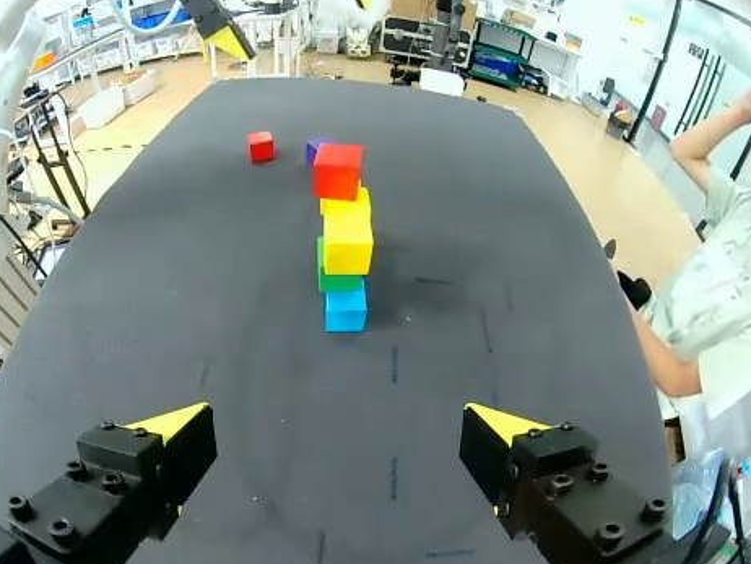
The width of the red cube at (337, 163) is 30 mm.
